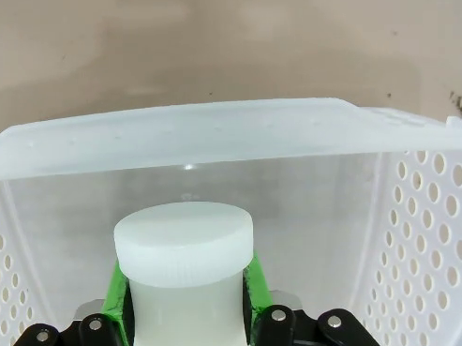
Input: What's the span of the flat cap along its longest direction? I need it in cm. No need to be exact.
Output: 5
Input: Report the depth value at the flat cap. I need it in cm. No need to be exact.
Output: 12
